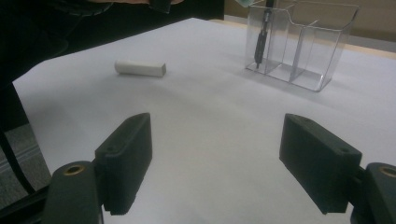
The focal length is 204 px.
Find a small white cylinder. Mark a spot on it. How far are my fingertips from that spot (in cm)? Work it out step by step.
Where the fingertips would meet: pixel (214, 124), depth: about 11.2 cm
Small white cylinder: pixel (140, 68), depth: about 34.8 cm
Forward = object depth - fingertip depth = 34.8 - 11.2 = 23.6 cm
Right of the fingertips: about -10.7 cm
Down from the fingertips: about -8.1 cm
Total distance = sqrt(forward^2 + right^2 + down^2) = sqrt(23.6^2 + (-10.7)^2 + (-8.1)^2) = 27.1 cm
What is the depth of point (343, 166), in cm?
6.8
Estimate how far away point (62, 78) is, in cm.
36.4
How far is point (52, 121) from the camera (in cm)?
26.9
